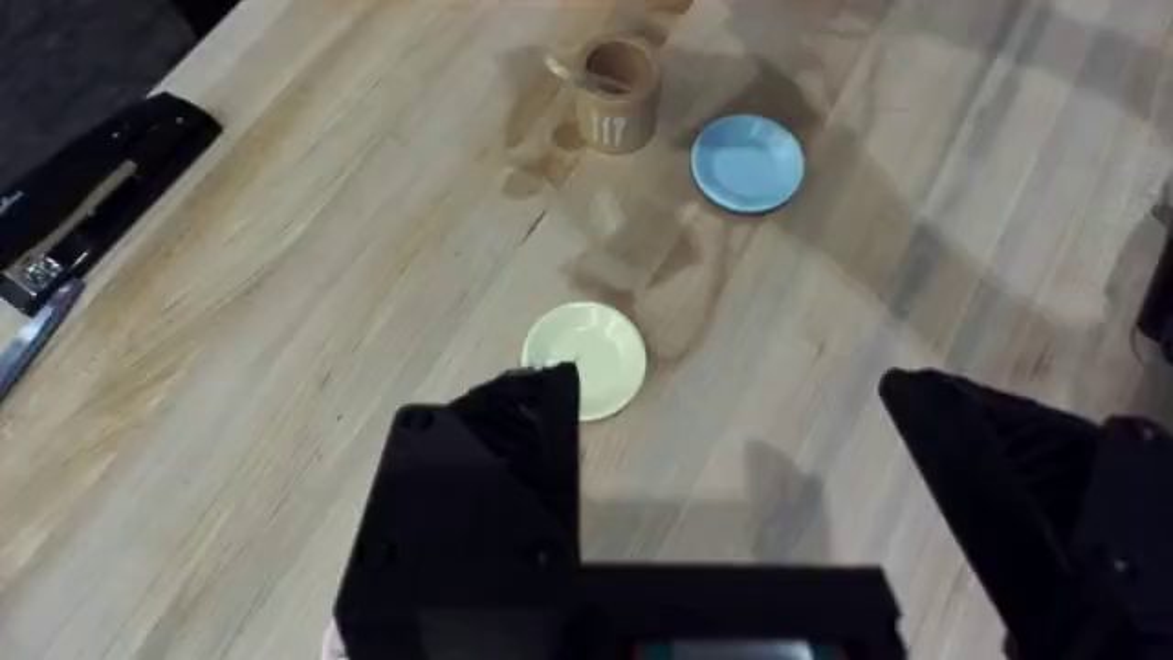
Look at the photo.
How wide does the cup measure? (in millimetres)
about 55 mm

